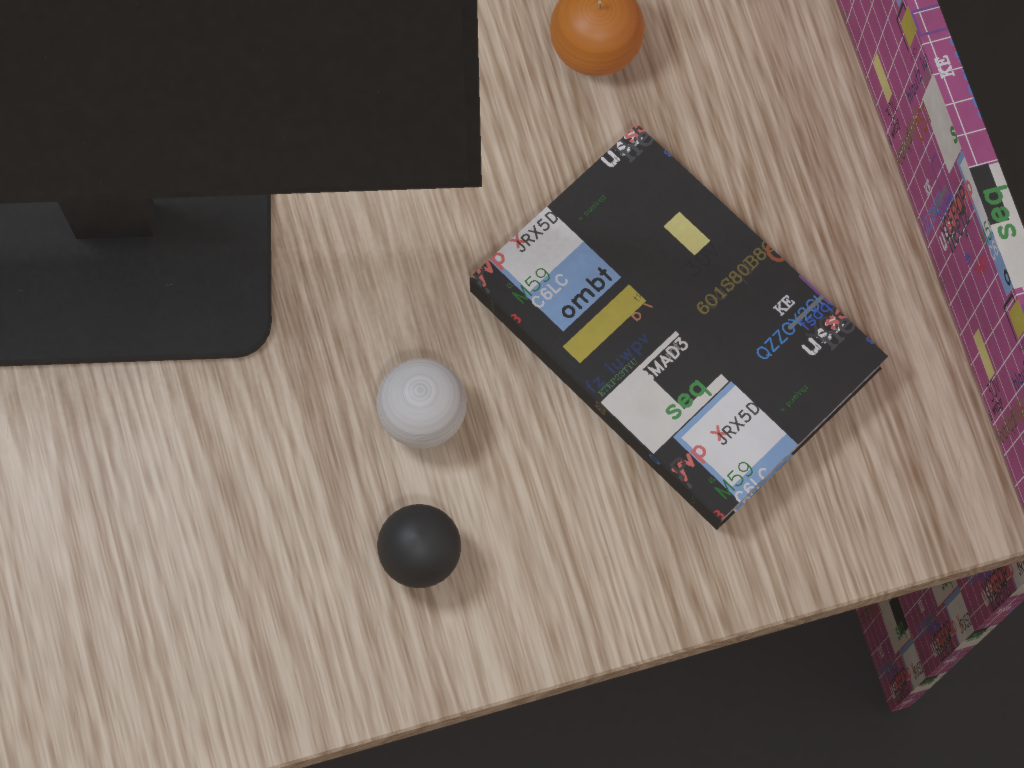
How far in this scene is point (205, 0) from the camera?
124.9 cm

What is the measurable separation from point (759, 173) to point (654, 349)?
167 mm

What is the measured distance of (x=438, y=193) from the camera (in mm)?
1636

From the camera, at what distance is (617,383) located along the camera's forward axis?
5.129 feet

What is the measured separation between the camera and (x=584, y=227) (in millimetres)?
1597

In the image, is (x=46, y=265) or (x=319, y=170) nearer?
(x=319, y=170)

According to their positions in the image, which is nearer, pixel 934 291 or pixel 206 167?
pixel 206 167

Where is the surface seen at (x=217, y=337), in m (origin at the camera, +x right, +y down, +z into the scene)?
(-0.206, -0.033, 1.592)

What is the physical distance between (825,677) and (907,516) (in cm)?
65.1

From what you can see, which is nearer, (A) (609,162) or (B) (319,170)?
(B) (319,170)

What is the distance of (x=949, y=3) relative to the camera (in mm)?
2400

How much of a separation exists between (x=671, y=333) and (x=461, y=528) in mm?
198

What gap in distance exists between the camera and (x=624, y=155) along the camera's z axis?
161.3 cm

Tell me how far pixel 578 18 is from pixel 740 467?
1.116 feet

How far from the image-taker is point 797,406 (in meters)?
1.559

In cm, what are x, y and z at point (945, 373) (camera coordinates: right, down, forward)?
(30.5, -0.7, 159.6)

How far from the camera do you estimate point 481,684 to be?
153.1cm
